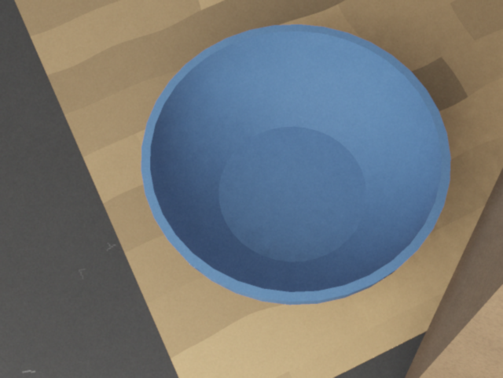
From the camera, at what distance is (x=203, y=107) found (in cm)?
28.8

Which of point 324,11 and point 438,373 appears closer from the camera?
point 438,373

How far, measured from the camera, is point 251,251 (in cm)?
28.0

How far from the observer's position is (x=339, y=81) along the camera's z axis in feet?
0.958

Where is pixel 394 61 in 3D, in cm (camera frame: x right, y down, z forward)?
(5.0, -4.5, 27.4)

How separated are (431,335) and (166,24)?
0.555ft

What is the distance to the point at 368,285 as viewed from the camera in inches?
9.47

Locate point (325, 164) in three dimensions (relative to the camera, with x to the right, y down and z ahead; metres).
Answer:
(0.028, -0.009, 0.294)

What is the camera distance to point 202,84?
0.931ft

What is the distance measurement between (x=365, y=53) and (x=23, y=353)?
0.525ft

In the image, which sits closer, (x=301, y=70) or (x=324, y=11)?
(x=301, y=70)

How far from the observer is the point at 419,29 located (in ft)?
1.059

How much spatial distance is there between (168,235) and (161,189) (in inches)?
0.92

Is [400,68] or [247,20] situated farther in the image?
[247,20]

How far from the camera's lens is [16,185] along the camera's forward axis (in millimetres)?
299

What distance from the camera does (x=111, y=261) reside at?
285 mm

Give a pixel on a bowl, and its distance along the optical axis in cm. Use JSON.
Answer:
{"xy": [295, 164], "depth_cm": 29.4}
